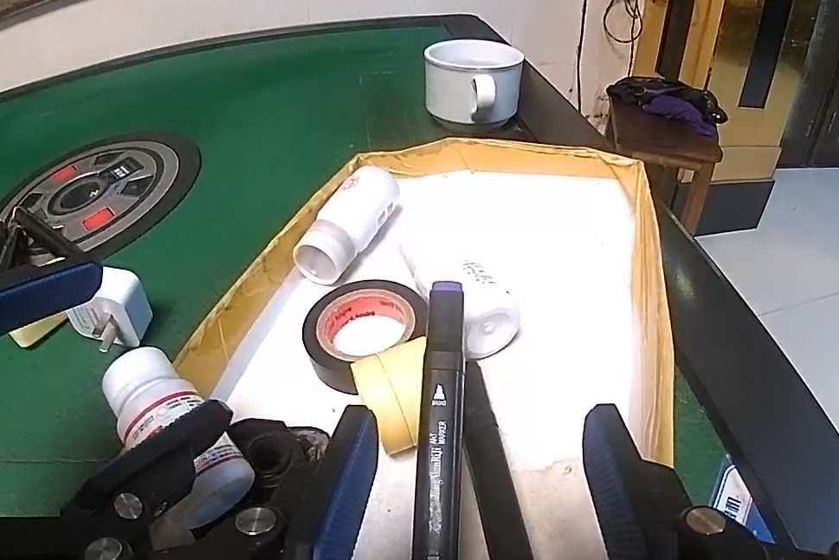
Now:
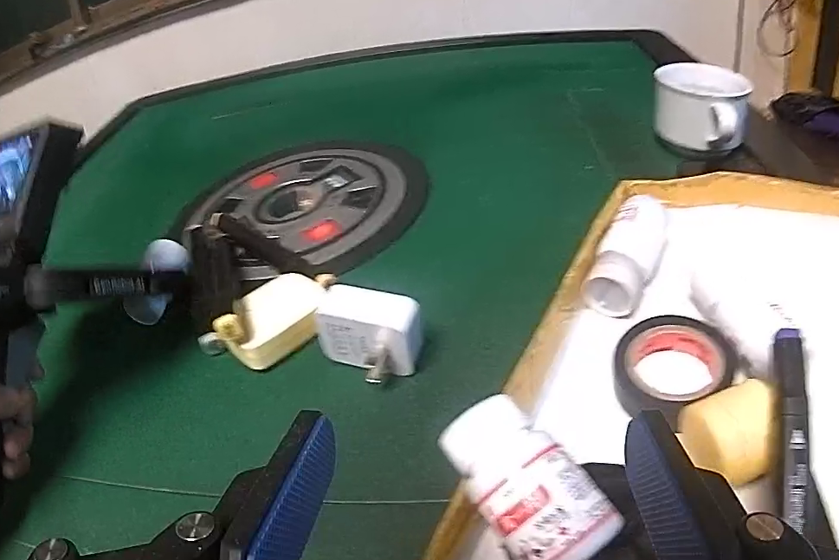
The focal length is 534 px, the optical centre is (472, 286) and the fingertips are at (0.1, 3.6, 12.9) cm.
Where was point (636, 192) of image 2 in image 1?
[366, 164]
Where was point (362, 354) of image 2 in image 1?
[92, 325]
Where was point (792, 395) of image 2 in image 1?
[442, 349]
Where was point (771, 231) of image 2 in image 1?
[502, 195]
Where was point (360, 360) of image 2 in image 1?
[92, 331]
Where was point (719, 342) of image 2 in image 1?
[414, 304]
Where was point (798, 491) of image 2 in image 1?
[438, 450]
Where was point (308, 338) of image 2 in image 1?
[66, 316]
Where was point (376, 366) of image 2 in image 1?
[104, 336]
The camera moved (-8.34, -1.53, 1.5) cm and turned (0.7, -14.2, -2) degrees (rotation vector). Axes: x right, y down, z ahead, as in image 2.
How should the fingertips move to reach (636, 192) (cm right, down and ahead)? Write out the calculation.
Match in image 1: (366, 164)
Lens distortion: too large to triangulate
Estimated depth: about 32.5 cm
Right of the camera: about 10.5 cm
Down from the camera: about -5.9 cm
From the fingertips = (right, down, depth) - fingertips = (10.5, -5.9, 32.5) - (0.1, 3.6, 12.9) = (10.4, -9.5, 19.6) cm
Between the fingers? no
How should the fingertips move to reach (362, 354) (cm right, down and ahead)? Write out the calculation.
Match in image 1: (92, 325)
Lens distortion: too large to triangulate
Estimated depth: about 26.4 cm
Right of the camera: about -5.6 cm
Down from the camera: about 3.4 cm
From the fingertips = (right, down, depth) - fingertips = (-5.6, 3.4, 26.4) - (0.1, 3.6, 12.9) = (-5.7, -0.2, 13.5) cm
Between the fingers? no
